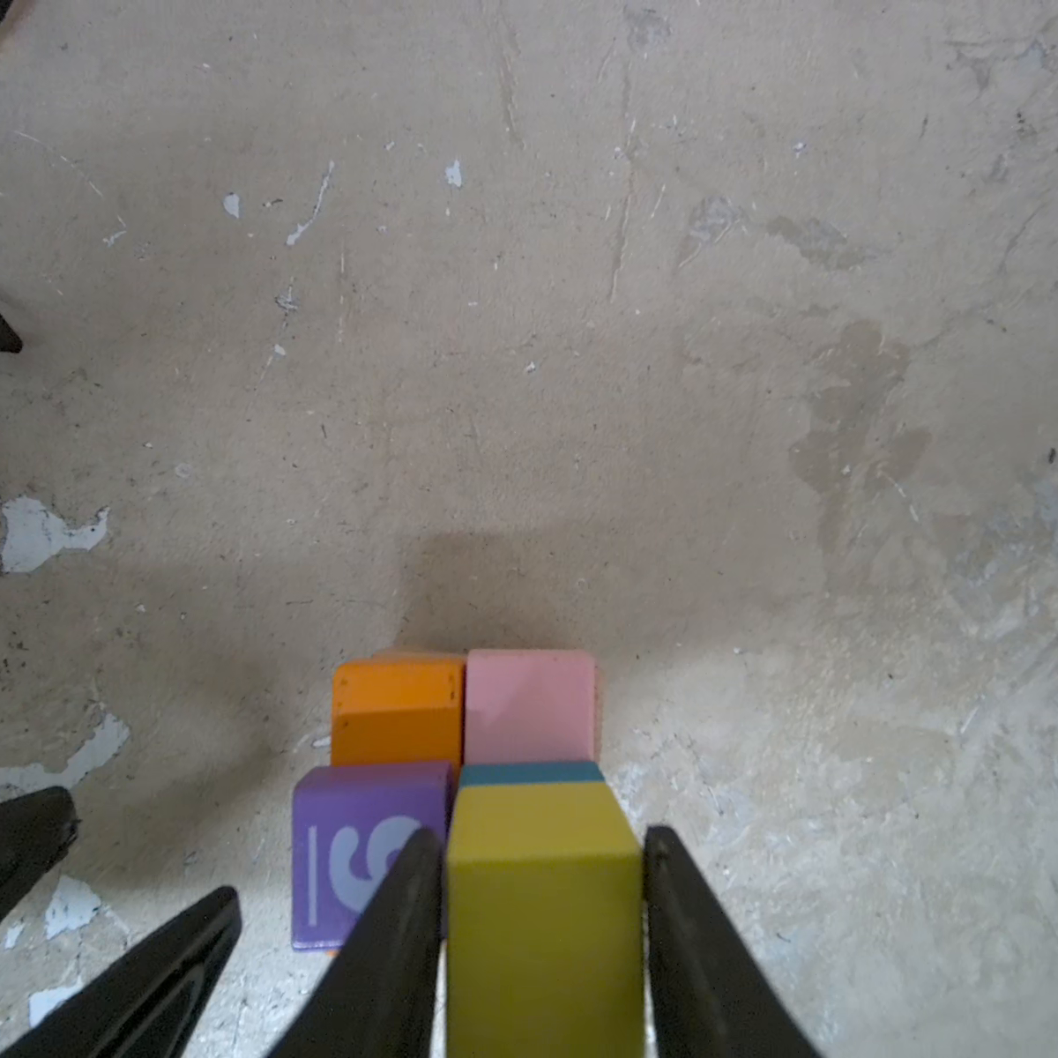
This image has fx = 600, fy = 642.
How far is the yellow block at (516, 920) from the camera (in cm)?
8.7
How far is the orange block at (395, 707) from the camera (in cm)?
13.5
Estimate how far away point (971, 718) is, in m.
0.188
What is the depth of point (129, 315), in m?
0.184
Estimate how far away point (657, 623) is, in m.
0.185
